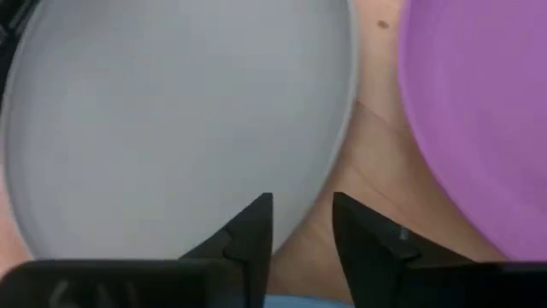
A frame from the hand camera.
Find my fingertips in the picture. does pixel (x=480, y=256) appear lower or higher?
Lower.
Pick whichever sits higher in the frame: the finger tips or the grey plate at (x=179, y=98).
The grey plate at (x=179, y=98).
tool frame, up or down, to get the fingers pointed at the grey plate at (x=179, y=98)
up
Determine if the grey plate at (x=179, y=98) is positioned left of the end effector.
Yes.
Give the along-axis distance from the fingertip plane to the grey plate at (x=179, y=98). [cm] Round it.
7
